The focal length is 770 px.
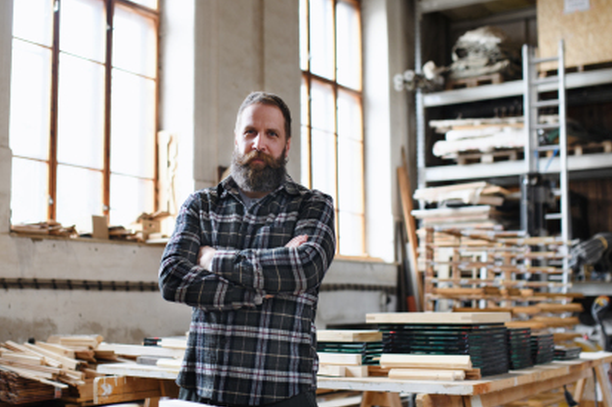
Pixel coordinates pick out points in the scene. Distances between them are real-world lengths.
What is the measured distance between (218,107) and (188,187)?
894 mm

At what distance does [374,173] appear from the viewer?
995cm

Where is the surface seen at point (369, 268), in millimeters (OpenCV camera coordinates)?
(751, 774, 9168)

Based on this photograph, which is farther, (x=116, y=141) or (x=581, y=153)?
(x=581, y=153)

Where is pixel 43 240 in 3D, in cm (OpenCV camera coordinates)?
(-189, 27, 542)

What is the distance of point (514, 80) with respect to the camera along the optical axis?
9620 mm

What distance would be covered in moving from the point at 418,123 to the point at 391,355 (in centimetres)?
688

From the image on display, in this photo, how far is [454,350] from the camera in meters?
3.38

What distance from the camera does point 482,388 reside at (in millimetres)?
3069

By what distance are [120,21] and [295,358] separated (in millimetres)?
5204

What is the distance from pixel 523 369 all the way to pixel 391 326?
741 millimetres

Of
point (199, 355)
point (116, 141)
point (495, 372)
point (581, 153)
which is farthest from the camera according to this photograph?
point (581, 153)

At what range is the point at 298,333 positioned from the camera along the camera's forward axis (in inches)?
95.8

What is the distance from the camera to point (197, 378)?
243 centimetres

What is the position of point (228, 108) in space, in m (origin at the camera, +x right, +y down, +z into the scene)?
(-0.74, -0.91, 7.32)

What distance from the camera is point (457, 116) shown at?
10412mm

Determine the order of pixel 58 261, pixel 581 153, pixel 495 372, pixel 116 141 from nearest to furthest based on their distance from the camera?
pixel 495 372 < pixel 58 261 < pixel 116 141 < pixel 581 153

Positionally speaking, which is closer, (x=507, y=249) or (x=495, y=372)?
(x=495, y=372)

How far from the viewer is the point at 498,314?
370 centimetres

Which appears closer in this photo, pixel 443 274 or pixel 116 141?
pixel 116 141

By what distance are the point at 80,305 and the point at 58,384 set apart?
1.75 m

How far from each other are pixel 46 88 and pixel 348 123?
4694 millimetres

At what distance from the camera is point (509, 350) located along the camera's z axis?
3.80 metres
